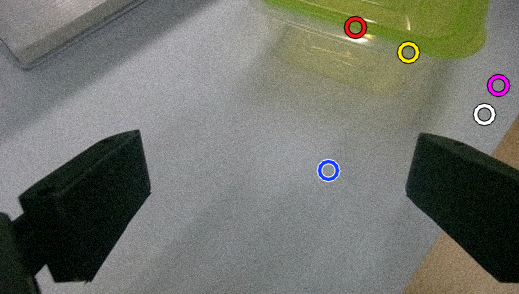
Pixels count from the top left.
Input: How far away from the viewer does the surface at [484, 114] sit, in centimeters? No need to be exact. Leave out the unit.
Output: 15
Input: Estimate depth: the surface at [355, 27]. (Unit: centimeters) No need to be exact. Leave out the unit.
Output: 12
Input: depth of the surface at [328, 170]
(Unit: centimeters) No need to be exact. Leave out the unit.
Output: 14
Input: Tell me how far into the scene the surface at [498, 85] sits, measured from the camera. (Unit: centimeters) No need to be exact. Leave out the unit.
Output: 16
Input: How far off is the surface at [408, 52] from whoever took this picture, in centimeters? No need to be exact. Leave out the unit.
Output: 11
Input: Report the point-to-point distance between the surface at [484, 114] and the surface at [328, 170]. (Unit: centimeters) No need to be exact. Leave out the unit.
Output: 10
